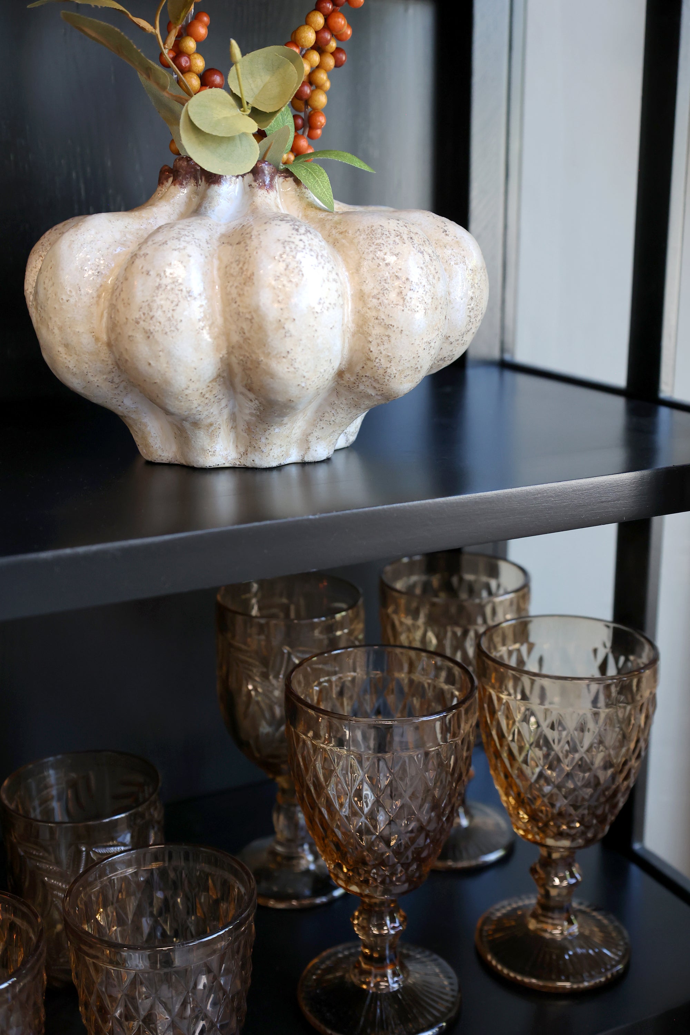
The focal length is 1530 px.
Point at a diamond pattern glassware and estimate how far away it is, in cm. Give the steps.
Location: (563, 782)
Edge pixels: (550, 991), (569, 618)
Span in pixels = sqrt((569 - 550)**2 + (991 - 618)**2) = 373 px
Physical span ~ 18.3 cm
Depth = focal length * physical span / span in pixels = 1530 * 18.3 / 373 = 75.1 cm
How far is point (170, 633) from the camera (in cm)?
87.5
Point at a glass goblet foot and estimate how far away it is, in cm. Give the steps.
Location: (551, 951)
Edge pixels: (475, 937), (628, 957)
Span in pixels = sqrt((628 - 475)**2 + (957 - 937)**2) = 154 px
Physical span ~ 7.8 cm
Depth = focal length * physical span / span in pixels = 1530 * 7.8 / 154 = 77.5 cm
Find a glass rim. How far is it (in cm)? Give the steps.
Location: (383, 720)
Edge pixels: (286, 685), (476, 689)
Span in pixels = sqrt((476 - 286)**2 + (689 - 685)**2) = 190 px
Physical span ~ 8.5 cm
Depth = focal length * physical span / span in pixels = 1530 * 8.5 / 190 = 68.4 cm
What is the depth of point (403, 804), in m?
0.672
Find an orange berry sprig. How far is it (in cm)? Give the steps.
Location: (191, 58)
Edge pixels: (179, 152), (191, 18)
Span in pixels = sqrt((191 - 179)**2 + (152 - 18)**2) = 135 px
Physical span ~ 5.8 cm
Depth = focal length * physical span / span in pixels = 1530 * 5.8 / 135 = 65.7 cm
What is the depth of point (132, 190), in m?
0.813
